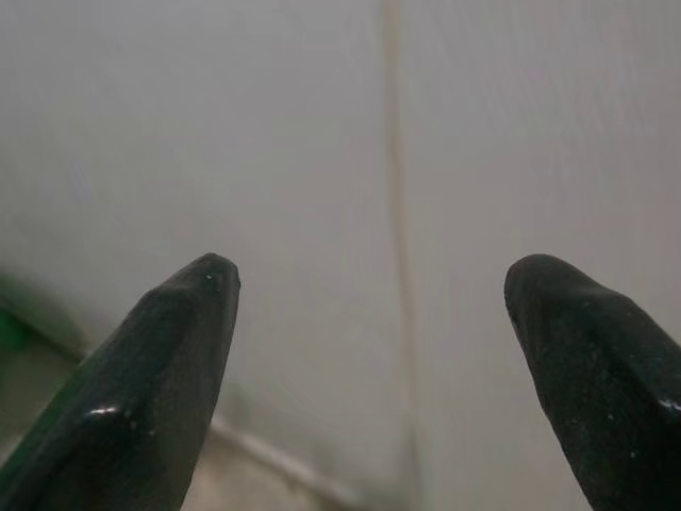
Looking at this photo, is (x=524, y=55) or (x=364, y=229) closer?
(x=524, y=55)

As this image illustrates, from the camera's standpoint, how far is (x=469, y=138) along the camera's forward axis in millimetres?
191

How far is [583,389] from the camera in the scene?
70mm

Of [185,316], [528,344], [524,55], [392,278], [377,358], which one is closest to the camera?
[185,316]

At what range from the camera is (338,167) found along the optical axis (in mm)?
243

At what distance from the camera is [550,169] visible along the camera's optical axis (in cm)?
18.1

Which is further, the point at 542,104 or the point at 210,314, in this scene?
the point at 542,104

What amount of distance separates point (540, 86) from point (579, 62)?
0.59 inches

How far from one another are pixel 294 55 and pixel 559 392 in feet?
0.63

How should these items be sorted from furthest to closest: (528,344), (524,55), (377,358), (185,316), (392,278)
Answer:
(377,358), (392,278), (524,55), (528,344), (185,316)

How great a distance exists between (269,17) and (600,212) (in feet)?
0.57

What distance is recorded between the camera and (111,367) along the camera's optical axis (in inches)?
2.38

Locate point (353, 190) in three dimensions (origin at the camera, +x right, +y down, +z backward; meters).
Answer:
(0.008, -0.035, -0.247)

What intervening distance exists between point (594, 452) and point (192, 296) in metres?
0.07

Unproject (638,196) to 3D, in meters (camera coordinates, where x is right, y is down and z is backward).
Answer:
(0.117, -0.021, -0.169)

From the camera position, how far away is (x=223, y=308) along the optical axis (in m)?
0.09

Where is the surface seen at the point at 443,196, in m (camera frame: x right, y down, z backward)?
(0.052, -0.027, -0.218)

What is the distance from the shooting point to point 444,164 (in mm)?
206

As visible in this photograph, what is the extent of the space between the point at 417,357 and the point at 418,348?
0.01 metres

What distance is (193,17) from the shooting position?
0.23 meters

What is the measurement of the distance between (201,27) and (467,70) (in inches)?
5.74

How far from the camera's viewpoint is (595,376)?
2.65 inches

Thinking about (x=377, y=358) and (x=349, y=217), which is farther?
(x=377, y=358)
